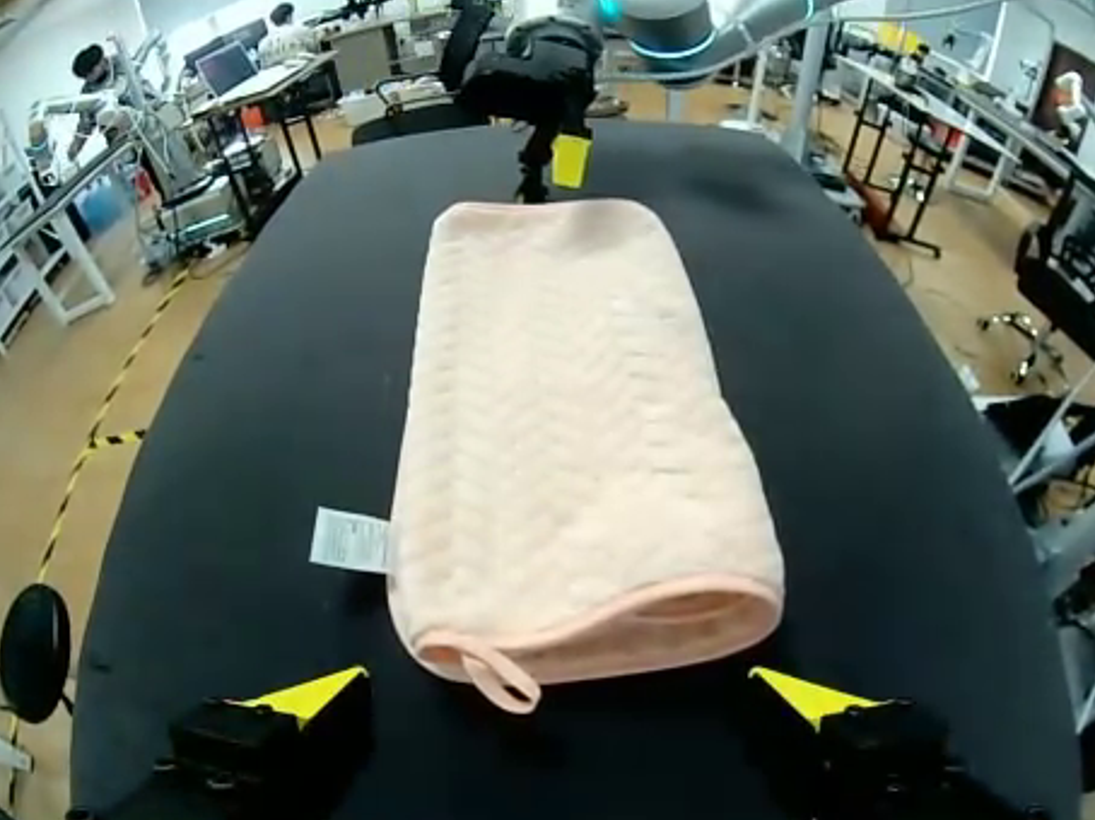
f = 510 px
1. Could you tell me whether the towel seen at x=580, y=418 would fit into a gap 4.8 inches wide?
no
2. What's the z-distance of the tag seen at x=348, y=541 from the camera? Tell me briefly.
In this image, the depth of the tag seen at x=348, y=541 is roughly 24.1 centimetres.
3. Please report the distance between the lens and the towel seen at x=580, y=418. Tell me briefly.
The camera sees the towel seen at x=580, y=418 at a depth of 25.7 centimetres.
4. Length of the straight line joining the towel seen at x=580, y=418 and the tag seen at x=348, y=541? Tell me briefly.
From the towel seen at x=580, y=418 to the tag seen at x=348, y=541 it is 13.2 centimetres.
